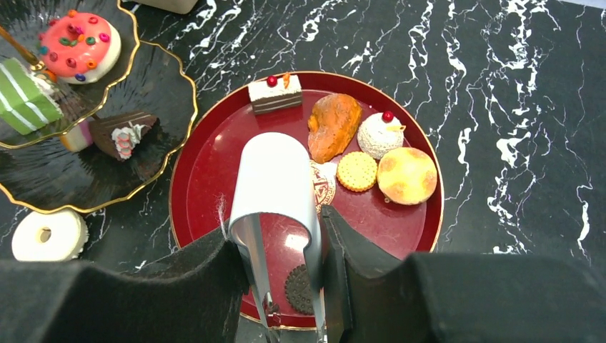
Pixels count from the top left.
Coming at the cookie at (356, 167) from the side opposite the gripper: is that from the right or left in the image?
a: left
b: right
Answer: b
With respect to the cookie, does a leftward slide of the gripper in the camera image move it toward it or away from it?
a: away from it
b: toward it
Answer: a
